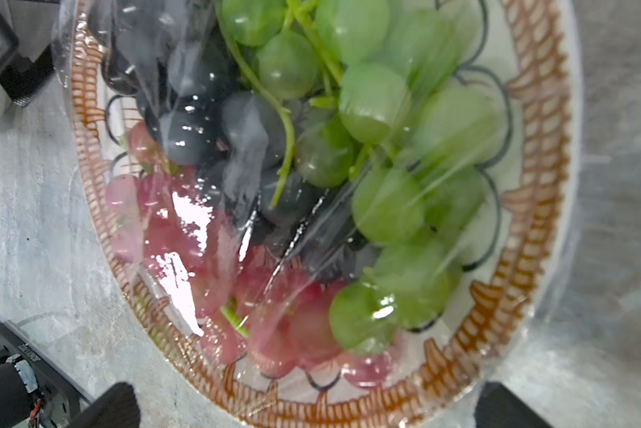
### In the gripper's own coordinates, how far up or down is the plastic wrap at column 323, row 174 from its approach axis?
up: 2.0 inches

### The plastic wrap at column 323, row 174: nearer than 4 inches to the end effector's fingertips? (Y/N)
Y

